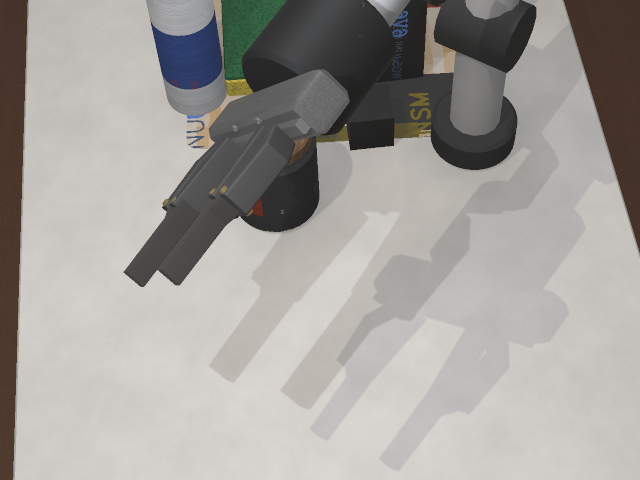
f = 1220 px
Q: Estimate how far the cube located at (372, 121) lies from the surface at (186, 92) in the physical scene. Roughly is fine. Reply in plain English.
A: The distance is about 7in.
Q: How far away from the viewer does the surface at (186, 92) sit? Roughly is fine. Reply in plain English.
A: I'd say 46in.
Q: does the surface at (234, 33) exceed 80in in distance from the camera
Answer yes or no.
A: no
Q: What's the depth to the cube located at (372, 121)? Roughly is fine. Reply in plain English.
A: It's 45in away.
